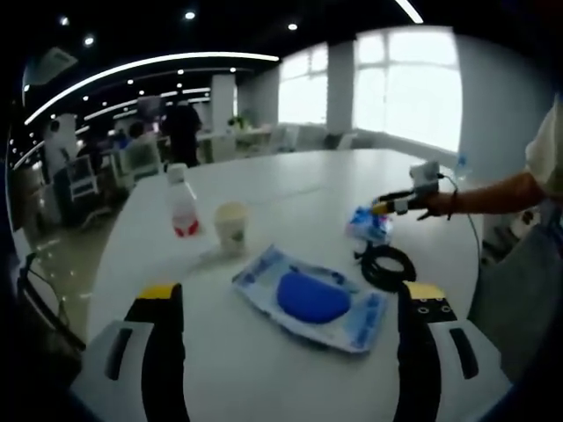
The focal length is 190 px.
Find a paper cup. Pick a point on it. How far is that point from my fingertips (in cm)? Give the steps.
Where the fingertips would meet: at (285, 278), depth: about 12.4 cm
Paper cup: at (231, 215), depth: about 31.5 cm
Ahead = object depth - fingertip depth = 31.5 - 12.4 = 19.1 cm
Right of the fingertips: about -9.7 cm
Down from the fingertips: about -3.4 cm
Straight-line distance = sqrt(ahead^2 + right^2 + down^2) = sqrt(19.1^2 + (-9.7)^2 + (-3.4)^2) = 21.7 cm
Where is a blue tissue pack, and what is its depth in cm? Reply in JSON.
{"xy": [329, 309], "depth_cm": 21.0}
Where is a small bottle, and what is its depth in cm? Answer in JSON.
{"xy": [180, 193], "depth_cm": 24.9}
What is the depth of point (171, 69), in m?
3.093
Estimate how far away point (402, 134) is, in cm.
207.7
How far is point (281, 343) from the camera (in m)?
0.183
